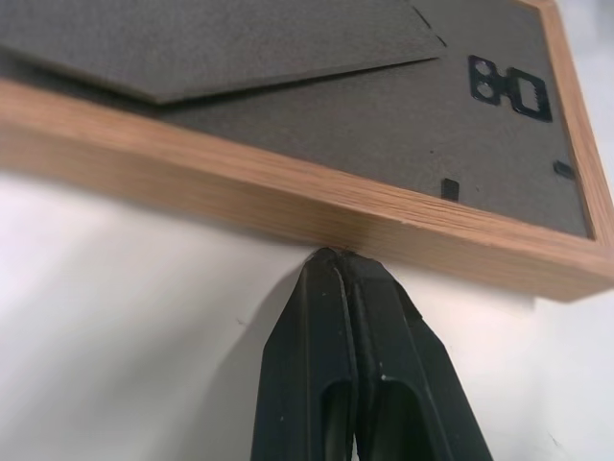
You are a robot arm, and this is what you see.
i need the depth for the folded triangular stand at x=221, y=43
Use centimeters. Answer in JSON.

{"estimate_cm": 8.6}

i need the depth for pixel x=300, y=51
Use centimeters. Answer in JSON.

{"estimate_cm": 9.5}

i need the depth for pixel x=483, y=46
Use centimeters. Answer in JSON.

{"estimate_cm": 12.6}

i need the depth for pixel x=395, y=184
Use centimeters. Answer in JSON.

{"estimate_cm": 8.7}

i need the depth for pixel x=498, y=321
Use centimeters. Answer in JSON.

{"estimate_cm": 11.1}

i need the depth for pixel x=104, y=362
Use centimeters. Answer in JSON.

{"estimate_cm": 8.1}

